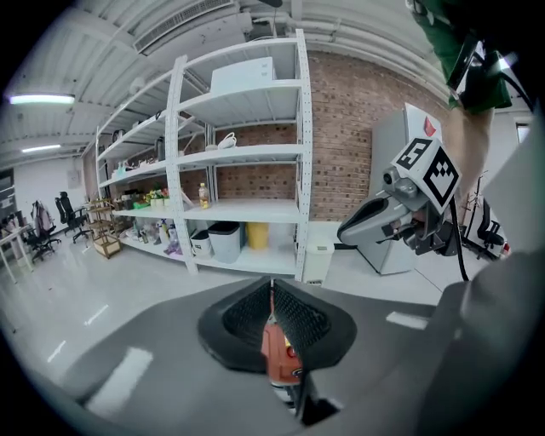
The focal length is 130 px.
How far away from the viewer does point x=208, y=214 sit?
roughly 0.87 meters
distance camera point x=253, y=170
roughly 1.37 meters
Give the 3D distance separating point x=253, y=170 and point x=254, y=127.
roughly 0.48 meters
